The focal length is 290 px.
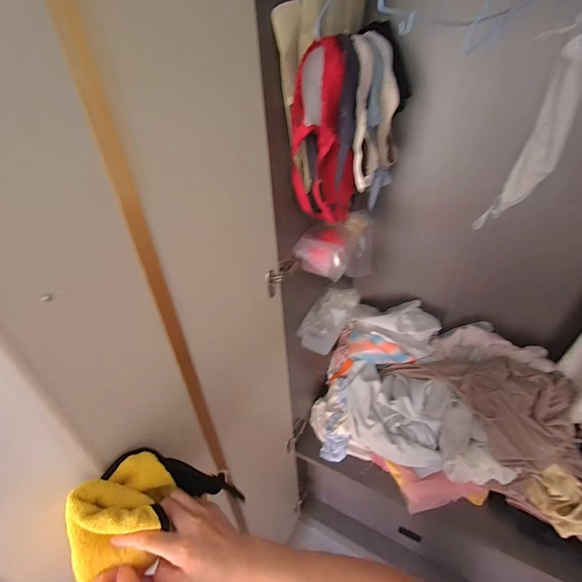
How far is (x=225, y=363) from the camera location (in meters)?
0.612

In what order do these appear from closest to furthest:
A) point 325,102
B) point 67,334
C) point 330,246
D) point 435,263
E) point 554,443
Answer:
1. point 67,334
2. point 325,102
3. point 330,246
4. point 554,443
5. point 435,263

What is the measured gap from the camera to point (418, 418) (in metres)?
0.863

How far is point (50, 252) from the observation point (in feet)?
1.048

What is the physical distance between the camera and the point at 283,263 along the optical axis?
0.648m

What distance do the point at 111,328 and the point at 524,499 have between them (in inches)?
41.52

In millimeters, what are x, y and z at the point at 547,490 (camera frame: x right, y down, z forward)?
(665, 516, 755)

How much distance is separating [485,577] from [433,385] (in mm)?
697

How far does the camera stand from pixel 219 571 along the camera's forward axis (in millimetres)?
330

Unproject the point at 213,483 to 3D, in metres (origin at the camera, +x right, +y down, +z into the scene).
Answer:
(-0.115, 0.284, 0.430)

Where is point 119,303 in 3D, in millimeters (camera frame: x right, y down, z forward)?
(-236, 17, 401)

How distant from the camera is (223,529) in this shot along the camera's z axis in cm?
36.5

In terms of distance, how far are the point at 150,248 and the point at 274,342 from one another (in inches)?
15.38

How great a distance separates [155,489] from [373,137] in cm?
81.5

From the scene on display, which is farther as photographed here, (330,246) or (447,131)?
(447,131)

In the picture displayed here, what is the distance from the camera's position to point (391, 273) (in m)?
1.180

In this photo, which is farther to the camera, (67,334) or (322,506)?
(322,506)

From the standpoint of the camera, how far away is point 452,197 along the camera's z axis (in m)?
0.979

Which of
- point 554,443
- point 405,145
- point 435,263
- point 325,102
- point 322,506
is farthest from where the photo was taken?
point 322,506

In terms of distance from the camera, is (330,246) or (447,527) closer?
(330,246)

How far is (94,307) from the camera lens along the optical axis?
365 millimetres

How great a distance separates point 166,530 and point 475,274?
1138 mm

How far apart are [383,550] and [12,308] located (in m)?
1.446
